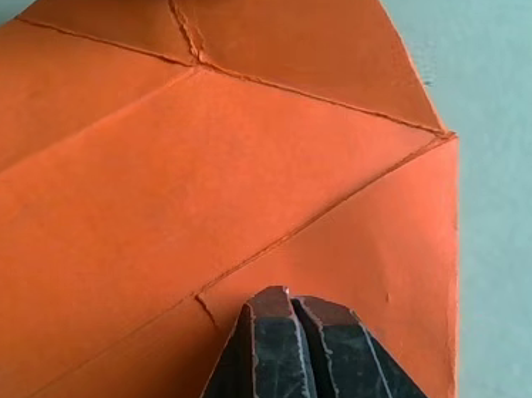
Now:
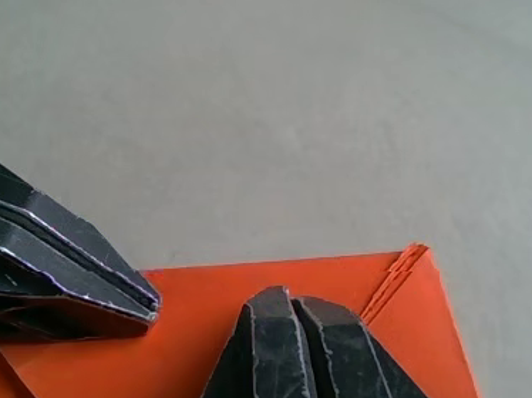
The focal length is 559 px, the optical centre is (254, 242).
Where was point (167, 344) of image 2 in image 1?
[260, 83]
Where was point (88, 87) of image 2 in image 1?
out of view
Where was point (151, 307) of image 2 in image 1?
moved
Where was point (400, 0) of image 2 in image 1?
out of view
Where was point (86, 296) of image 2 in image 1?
moved
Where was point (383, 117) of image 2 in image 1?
out of view
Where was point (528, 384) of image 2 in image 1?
out of view
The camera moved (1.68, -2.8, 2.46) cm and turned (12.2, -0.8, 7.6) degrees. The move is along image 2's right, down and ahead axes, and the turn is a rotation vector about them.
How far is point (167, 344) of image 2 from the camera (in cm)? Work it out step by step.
Same point in image 1: (260, 83)
Lens distortion: small
Corrected for the turn = (260, 83) rotated by (-12.2, 0.8, -7.6) degrees = (255, 206)
Parallax in y = 206 − 344 = -138 px
Pixels from centre = 206 − 242 = -36 px
Depth = (focal length × move down − pixels from centre × move ahead) / parallax = (559 × (-2.8) − (-36) × 2.46) / (-138) = (-1565.2 − (-88.56)) / (-138) = -1476.64 / (-138) = 10.7 cm
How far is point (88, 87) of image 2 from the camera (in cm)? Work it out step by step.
Same point in image 1: out of view, so can't triangulate
Estimated depth ≈ 16.1 cm
